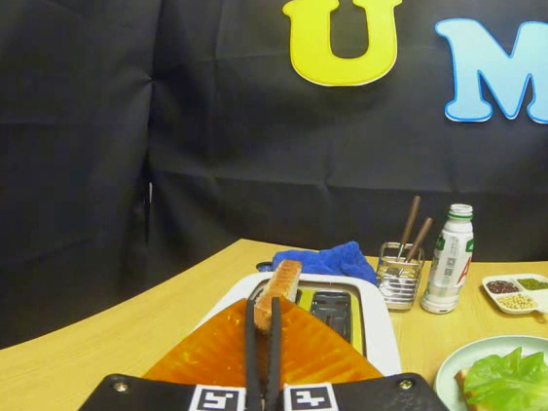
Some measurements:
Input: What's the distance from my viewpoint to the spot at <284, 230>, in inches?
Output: roughly 32.4 in
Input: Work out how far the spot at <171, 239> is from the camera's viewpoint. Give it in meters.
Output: roughly 0.979 m
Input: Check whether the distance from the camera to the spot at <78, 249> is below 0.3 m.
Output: no
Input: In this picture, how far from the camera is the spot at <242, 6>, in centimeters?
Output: roughly 75.3 cm
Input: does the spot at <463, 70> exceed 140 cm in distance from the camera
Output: no
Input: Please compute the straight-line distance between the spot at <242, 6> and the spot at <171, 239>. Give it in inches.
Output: roughly 33.5 in
